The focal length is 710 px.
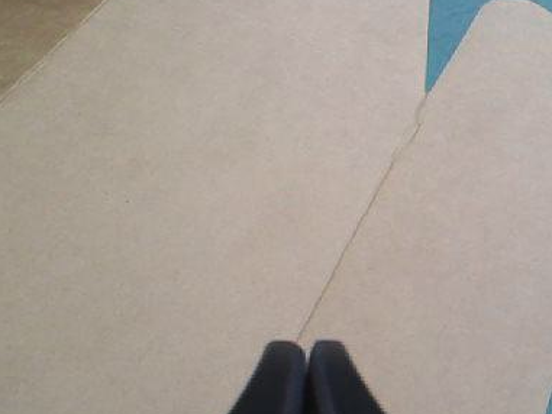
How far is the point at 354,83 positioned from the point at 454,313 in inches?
5.74

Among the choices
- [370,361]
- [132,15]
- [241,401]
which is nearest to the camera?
[241,401]

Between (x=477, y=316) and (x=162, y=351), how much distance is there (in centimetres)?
13.2

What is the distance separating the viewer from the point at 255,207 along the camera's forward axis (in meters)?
0.337

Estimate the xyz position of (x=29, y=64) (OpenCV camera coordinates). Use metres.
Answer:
(-0.134, -0.078, 0.397)

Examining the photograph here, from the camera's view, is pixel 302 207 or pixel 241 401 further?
pixel 302 207

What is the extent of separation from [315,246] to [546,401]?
115 mm

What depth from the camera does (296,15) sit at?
1.394 feet

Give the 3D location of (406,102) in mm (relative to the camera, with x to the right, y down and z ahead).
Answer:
(70, -56, 381)

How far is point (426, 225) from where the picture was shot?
1.088 ft

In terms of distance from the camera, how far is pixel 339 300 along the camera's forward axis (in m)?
0.308

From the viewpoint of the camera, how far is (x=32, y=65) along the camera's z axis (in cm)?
39.6

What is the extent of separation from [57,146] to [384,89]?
17.3 centimetres

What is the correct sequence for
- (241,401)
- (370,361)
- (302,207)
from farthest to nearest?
(302,207)
(370,361)
(241,401)

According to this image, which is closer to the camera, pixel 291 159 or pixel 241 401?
pixel 241 401

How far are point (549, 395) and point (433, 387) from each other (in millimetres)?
45

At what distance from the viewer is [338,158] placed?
1.168 ft

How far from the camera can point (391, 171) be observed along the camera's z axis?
1.152ft

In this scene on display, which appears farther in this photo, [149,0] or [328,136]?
[149,0]

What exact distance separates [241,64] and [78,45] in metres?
0.092

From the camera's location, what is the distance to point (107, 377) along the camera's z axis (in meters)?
0.286

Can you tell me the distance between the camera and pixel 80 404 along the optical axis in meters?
0.279

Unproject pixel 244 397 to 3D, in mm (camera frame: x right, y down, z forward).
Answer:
(-4, 26, 98)
